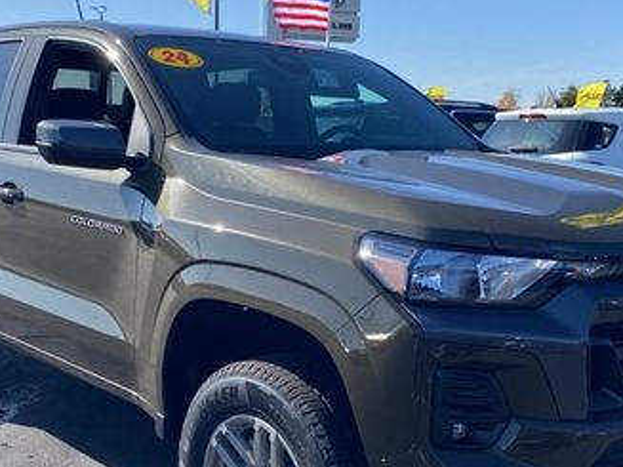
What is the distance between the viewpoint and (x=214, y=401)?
276cm

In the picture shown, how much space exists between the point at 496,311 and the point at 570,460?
407 millimetres

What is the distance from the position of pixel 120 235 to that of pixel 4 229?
37.0 inches

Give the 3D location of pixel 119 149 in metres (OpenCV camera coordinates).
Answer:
(-0.65, -0.28, 3.02)

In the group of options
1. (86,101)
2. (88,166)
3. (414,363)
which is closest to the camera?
(414,363)

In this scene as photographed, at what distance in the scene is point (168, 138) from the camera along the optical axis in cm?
312

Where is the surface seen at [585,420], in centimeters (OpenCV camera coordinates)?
(68, 47, 221)

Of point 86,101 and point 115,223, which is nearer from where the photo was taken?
point 115,223

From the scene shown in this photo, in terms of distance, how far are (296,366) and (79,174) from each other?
131 centimetres

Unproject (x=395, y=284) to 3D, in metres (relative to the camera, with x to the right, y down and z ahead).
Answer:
(0.21, 0.13, 2.26)

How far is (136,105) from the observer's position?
10.9 ft

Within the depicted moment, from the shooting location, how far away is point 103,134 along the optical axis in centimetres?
301

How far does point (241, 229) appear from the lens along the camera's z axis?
8.87 feet

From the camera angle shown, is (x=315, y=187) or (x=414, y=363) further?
(x=315, y=187)

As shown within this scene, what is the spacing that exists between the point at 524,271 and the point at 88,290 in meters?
1.78

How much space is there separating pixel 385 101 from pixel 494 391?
212 cm

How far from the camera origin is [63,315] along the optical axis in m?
3.50

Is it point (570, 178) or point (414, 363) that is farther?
point (570, 178)

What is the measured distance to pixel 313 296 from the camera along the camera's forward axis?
95.7 inches

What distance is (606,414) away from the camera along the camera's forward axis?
7.39 feet

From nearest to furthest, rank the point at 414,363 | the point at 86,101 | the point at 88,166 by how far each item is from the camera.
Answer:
the point at 414,363, the point at 88,166, the point at 86,101

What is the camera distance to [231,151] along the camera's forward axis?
3096 millimetres

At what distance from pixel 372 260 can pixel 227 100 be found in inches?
53.0
